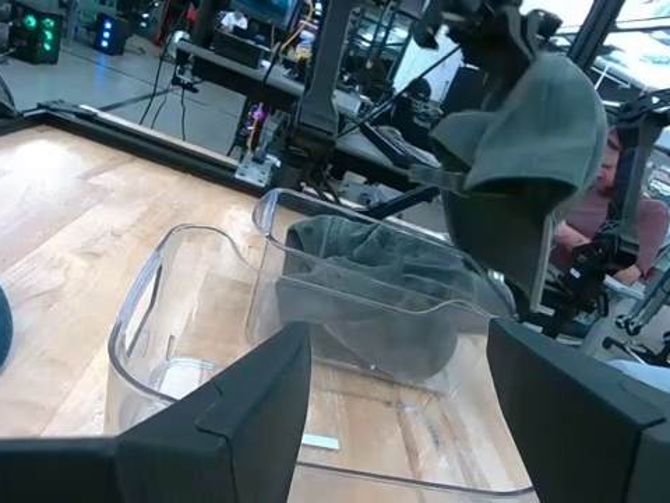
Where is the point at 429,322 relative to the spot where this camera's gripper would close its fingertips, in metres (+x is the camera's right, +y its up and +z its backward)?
(0.065, -0.039, -0.270)

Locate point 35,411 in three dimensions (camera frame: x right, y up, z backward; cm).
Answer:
(-17.5, -9.4, -26.8)

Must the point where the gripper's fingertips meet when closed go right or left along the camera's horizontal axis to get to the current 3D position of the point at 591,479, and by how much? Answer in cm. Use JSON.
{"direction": "right", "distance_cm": 2.4}

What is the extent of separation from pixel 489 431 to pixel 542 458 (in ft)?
1.193

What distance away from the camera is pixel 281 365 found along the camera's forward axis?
0.080 metres

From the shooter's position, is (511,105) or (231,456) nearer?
(231,456)

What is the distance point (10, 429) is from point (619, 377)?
30.1 centimetres

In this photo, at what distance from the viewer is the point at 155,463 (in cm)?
4.2

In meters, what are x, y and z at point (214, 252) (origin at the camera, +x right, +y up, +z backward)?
(-0.086, -0.001, -0.328)

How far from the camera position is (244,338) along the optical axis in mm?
398

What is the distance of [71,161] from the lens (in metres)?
0.606

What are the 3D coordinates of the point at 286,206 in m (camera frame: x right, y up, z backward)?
(-0.047, 0.044, -0.444)

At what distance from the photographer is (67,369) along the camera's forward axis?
303 millimetres

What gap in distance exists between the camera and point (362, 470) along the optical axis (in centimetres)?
31.4

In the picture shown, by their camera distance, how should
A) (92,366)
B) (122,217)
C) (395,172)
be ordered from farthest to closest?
(395,172) > (122,217) > (92,366)

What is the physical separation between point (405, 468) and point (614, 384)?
11.68 inches

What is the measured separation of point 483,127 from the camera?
1.331ft

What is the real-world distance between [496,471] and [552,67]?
0.334 meters

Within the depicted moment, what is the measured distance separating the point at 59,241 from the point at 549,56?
46.8cm

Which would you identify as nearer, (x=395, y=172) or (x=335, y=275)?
(x=335, y=275)

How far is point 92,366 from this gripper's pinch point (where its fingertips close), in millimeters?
278

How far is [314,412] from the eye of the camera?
1.146ft

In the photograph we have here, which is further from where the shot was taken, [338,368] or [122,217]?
[122,217]

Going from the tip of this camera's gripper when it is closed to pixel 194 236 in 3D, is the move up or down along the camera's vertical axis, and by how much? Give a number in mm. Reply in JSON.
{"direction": "up", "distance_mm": 30}

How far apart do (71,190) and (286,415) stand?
544 mm

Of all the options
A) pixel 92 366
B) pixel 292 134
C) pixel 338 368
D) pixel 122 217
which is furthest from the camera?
pixel 292 134

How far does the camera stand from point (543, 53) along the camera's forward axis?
1.239ft
